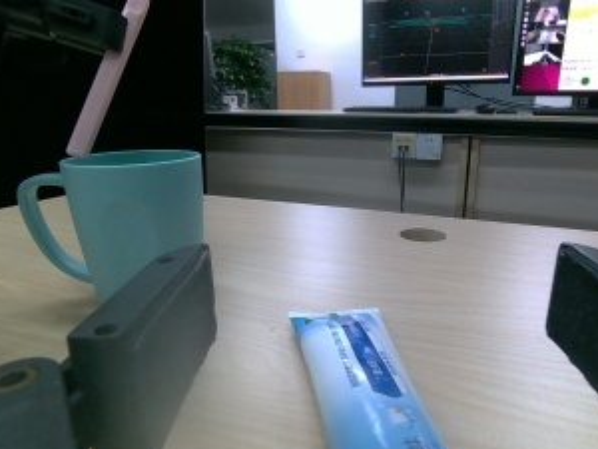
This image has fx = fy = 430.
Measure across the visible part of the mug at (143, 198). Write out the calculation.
True size ≈ 12.2 cm
Endpoints: (42, 251), (201, 168)
Apparent size = sqrt((201 - 42)^2 + (251 - 168)^2) = 179 px
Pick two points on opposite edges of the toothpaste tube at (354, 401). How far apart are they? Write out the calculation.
True size ≈ 3.7 cm
Endpoints: (321, 411), (411, 384)
Apparent size = sqrt((411 - 321)^2 + (411 - 384)^2) = 94 px
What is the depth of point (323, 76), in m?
4.244
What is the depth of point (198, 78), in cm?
148.8
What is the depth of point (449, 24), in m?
1.622
